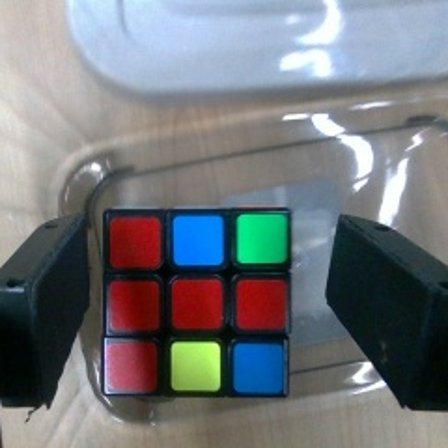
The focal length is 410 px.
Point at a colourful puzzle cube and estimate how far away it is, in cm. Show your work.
Pixel: (195, 262)
Edge pixels: (195, 393), (197, 209)
Size in the image = √((197 − 195)² + (393 − 209)²) = 184 px
True size ≈ 4.9 cm
Depth = focal length × true size ÷ size in the image = 410 × 4.9 ÷ 184 = 10.9 cm
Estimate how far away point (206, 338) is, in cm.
10.5
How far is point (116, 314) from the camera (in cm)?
10.8
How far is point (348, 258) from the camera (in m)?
0.097
